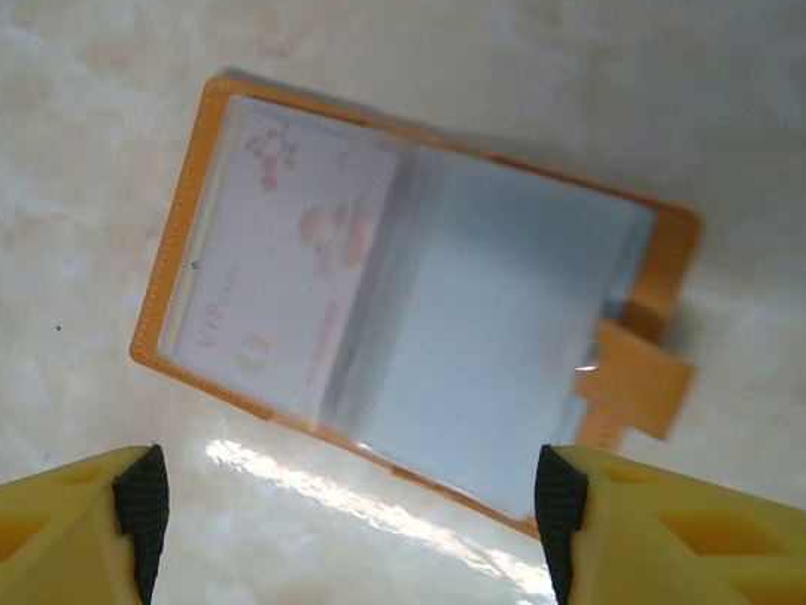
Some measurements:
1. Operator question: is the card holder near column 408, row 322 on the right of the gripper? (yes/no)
yes
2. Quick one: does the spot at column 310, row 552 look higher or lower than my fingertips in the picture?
lower
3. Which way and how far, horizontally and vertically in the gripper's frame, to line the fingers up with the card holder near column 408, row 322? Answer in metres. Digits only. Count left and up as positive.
-0.018, -0.022
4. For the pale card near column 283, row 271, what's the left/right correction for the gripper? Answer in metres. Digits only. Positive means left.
0.021
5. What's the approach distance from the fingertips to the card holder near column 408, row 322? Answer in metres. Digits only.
0.079
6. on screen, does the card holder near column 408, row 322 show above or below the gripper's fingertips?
above
